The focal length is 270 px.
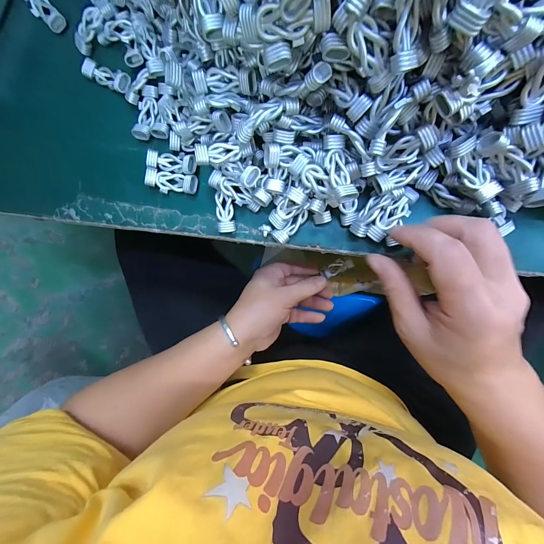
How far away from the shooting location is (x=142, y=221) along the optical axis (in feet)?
0.81

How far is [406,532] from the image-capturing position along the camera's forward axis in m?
0.13

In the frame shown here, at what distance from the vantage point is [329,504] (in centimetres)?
13.8

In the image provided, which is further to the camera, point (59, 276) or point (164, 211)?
point (59, 276)

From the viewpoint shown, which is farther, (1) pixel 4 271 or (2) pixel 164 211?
(1) pixel 4 271

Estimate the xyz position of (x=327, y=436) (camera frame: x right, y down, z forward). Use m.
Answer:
(0.035, 0.103, 0.171)

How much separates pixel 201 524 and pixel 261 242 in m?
0.18

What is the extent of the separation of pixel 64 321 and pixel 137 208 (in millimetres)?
1198

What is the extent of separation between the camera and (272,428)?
17.1cm

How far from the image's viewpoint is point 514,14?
122 mm

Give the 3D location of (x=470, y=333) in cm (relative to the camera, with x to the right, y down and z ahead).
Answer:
(10.9, 3.4, 15.0)

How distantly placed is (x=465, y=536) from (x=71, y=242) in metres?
1.30

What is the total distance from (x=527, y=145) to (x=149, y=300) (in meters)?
0.46

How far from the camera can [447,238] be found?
154 mm

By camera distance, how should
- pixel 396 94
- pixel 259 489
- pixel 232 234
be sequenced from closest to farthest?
1. pixel 259 489
2. pixel 396 94
3. pixel 232 234

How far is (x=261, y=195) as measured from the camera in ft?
0.69

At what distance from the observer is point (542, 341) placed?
871mm

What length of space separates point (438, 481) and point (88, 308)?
4.217ft

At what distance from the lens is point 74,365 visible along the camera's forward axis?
120.9cm

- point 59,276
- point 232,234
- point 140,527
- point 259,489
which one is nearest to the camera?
point 140,527

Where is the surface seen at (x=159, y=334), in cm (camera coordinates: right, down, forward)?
(-18.6, 10.3, 45.3)

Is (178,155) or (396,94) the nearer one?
(396,94)
